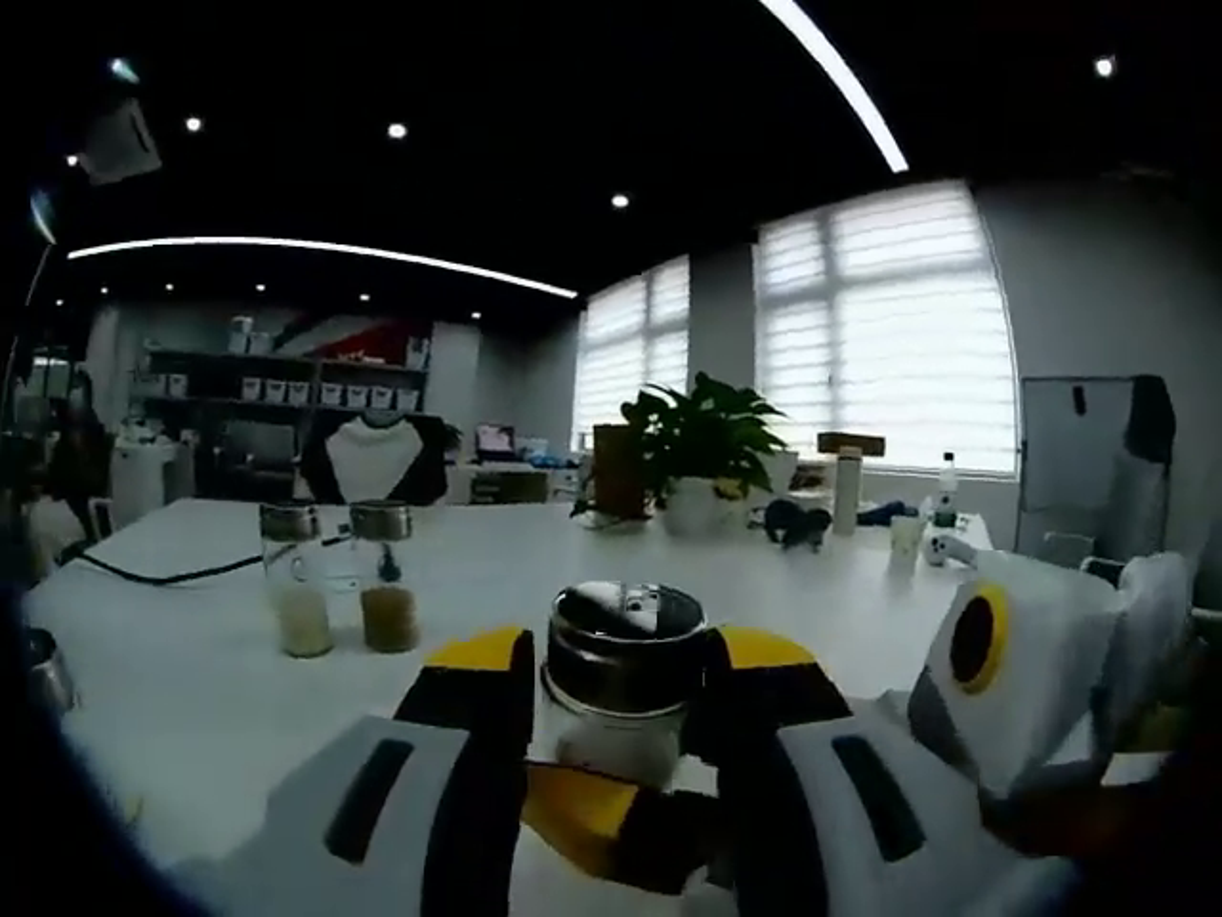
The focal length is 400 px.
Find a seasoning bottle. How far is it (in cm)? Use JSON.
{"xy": [379, 520], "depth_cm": 26.5}
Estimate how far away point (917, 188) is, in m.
1.554
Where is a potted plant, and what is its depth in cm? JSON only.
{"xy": [701, 440], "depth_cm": 87.4}
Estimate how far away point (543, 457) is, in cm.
365.2
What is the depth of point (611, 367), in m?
4.010
